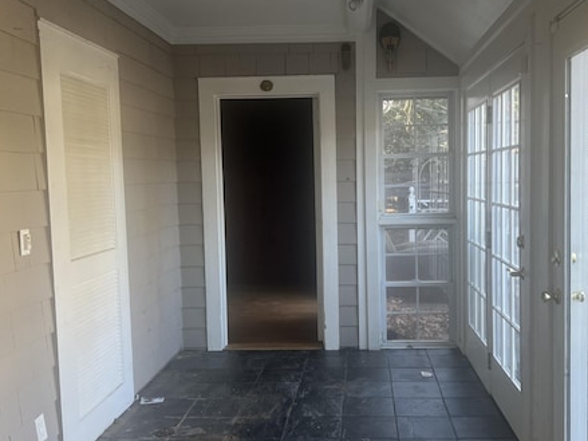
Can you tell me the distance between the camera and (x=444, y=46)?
4266 mm

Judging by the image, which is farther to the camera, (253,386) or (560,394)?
(253,386)

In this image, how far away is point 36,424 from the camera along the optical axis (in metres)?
2.66

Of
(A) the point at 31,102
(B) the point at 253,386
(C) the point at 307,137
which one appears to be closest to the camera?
(A) the point at 31,102

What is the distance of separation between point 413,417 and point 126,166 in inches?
92.7

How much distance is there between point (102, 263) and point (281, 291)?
4.02 m

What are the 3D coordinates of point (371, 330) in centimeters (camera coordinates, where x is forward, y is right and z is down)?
(464, 64, 90)

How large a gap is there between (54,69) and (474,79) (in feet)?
8.44

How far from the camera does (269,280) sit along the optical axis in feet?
25.8

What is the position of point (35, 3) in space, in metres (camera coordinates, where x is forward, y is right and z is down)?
(2.81, -1.19, -1.00)

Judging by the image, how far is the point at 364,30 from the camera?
14.6ft

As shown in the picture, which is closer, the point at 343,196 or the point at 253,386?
the point at 253,386

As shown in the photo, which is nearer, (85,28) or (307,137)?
(85,28)

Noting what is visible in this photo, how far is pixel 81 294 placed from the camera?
122 inches

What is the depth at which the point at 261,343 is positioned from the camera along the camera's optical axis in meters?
4.91

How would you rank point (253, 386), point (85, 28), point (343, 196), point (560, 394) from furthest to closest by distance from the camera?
point (343, 196) > point (253, 386) > point (85, 28) > point (560, 394)

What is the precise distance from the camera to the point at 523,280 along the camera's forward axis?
2.76 metres

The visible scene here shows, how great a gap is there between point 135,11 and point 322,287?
2.43 metres

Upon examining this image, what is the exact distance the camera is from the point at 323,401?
3.58 metres

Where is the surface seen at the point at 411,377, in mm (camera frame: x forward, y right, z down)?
(3947, 830, 1104)

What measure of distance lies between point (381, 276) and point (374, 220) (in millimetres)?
468

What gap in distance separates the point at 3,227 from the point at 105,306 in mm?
1044

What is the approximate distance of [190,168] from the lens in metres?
4.75
